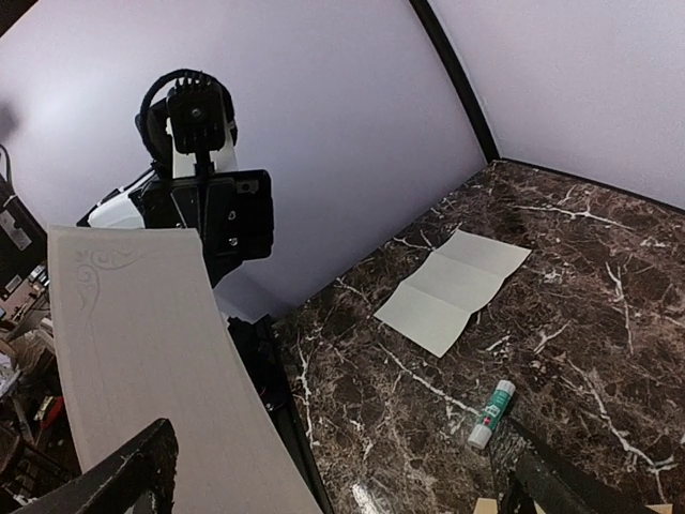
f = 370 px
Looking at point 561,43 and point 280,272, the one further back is point 280,272.
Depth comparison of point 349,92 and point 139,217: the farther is point 349,92.
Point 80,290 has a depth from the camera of 13 centimetres.
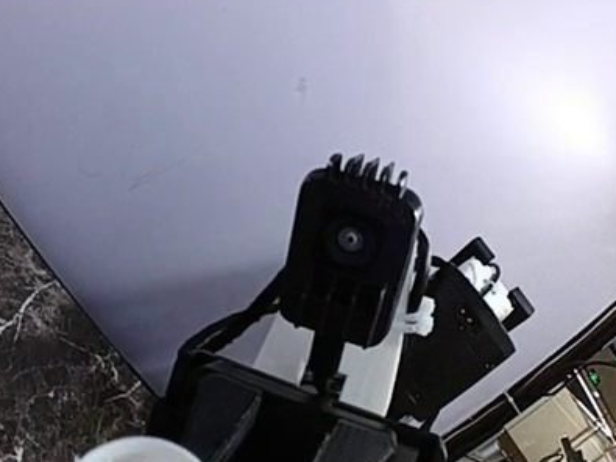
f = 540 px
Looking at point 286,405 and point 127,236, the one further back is point 127,236.
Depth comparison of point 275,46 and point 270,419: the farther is point 275,46.
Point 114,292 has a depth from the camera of 70 centimetres.
